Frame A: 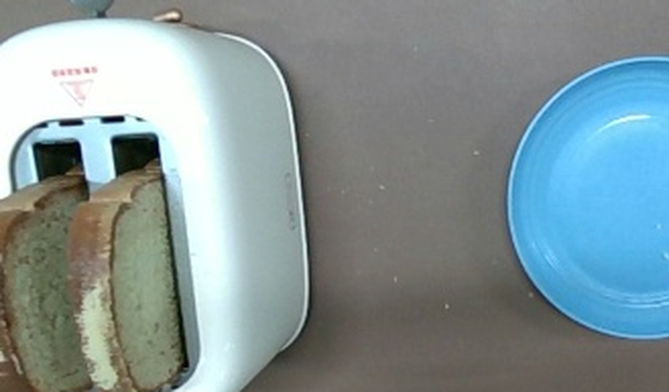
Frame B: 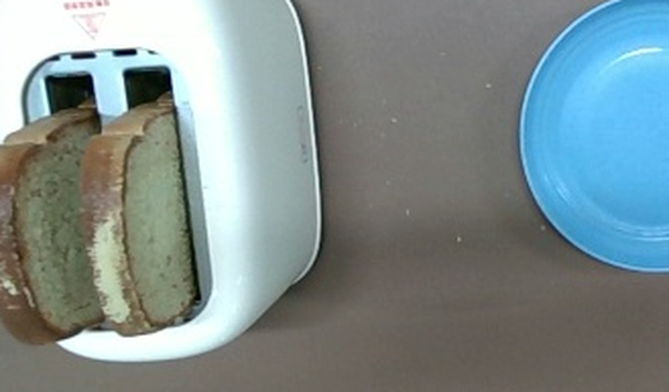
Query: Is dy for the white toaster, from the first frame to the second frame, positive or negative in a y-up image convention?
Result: positive
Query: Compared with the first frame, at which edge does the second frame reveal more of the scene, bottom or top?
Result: bottom
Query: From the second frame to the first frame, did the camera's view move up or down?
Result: up
